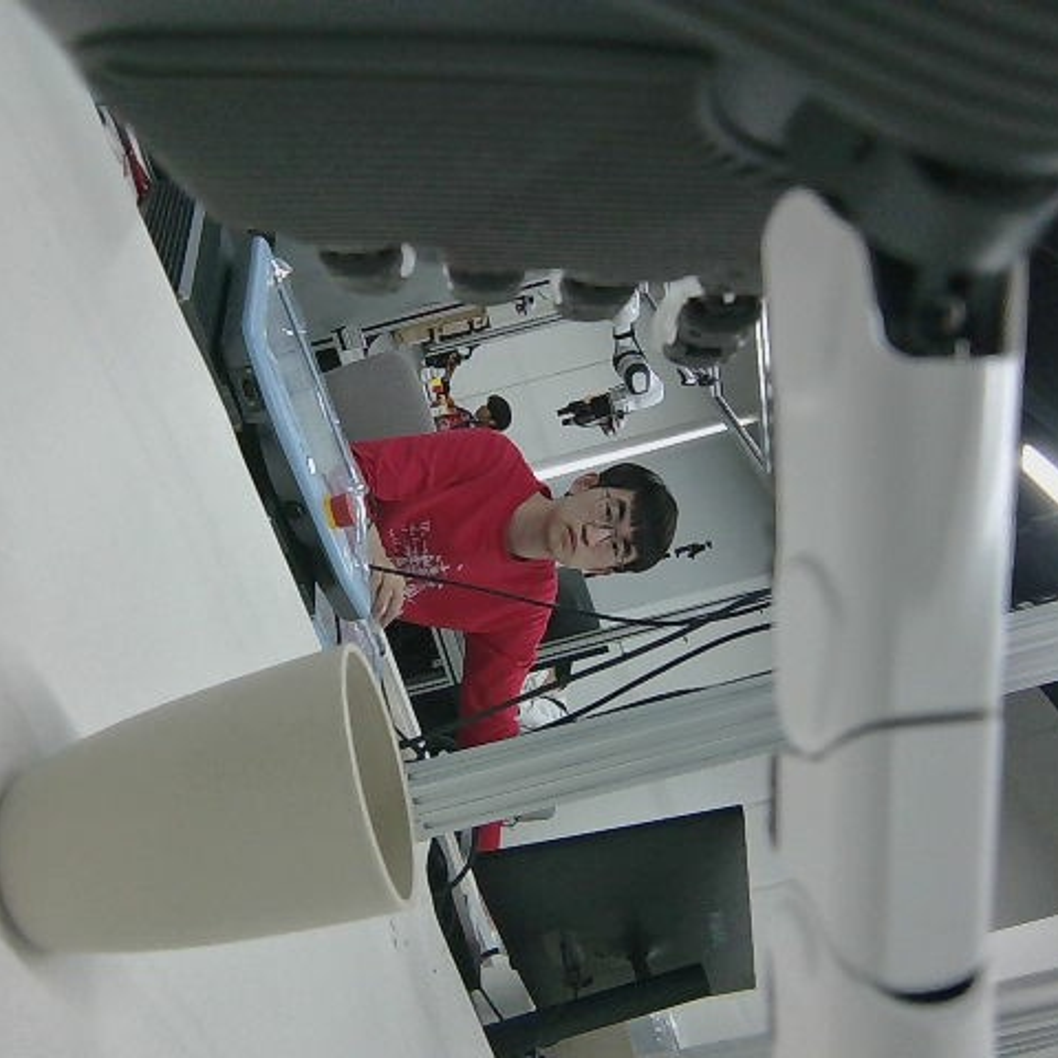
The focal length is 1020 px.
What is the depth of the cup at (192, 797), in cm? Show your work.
Actual span ≈ 5.7 cm
Opposite edges: (169, 703), (228, 939)
Apparent span = √((228 − 169)² + (939 − 703)²) = 243 px
Depth = focal length × actual span ÷ apparent span = 1020 × 5.7 ÷ 243 = 23.9 cm
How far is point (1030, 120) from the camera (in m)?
0.06
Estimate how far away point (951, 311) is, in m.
0.07
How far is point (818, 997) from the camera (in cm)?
9.5
